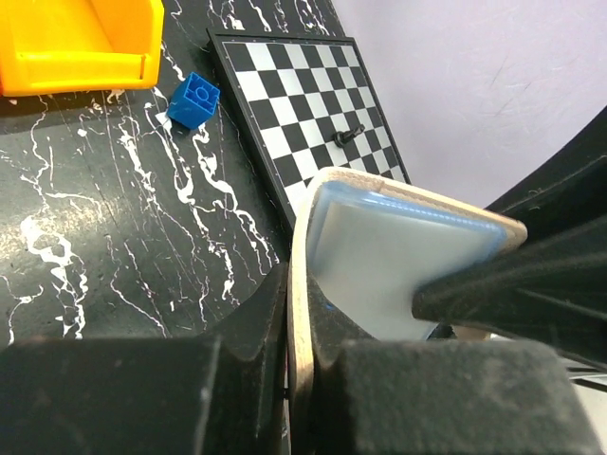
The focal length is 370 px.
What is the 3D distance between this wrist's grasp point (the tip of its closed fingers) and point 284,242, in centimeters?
29.3

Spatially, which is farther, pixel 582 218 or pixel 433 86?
pixel 433 86

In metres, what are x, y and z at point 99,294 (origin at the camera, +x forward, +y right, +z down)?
(0.292, -0.156, 0.050)

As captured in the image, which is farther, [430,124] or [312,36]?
[430,124]

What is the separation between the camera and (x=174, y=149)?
14.49 inches

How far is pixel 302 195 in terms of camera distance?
1.477 ft

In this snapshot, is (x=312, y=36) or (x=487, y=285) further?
(x=312, y=36)

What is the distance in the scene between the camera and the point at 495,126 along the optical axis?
58.0cm

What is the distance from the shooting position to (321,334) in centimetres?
8.1

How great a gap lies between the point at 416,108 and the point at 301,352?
646mm

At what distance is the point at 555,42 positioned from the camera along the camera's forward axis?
50.1 cm

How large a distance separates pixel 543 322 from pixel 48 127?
350 mm

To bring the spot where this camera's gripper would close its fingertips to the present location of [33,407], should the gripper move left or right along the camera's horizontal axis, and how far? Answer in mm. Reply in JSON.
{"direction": "left", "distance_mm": 20}

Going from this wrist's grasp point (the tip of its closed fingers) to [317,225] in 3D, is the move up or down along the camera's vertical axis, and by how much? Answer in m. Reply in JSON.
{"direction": "up", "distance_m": 0.020}

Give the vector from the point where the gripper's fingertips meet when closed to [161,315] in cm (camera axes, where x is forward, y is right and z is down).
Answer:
(17.4, -11.6, 5.6)

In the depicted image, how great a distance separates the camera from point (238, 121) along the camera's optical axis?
1.402ft

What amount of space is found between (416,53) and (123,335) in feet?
1.971

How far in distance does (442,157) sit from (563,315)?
55.3cm

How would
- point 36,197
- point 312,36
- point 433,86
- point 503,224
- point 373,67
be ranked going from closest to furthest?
point 503,224 < point 36,197 < point 312,36 < point 433,86 < point 373,67

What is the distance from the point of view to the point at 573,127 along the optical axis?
0.521 m

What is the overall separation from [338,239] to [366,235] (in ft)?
0.033

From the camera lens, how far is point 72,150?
301mm

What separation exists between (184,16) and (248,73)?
0.303ft

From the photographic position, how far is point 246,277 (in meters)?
0.395

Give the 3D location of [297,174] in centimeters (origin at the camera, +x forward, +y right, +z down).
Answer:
(45.3, 0.1, -6.8)

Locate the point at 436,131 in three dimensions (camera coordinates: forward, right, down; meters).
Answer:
(0.637, 0.241, -0.171)

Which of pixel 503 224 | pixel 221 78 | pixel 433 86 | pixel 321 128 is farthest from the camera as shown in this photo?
pixel 433 86
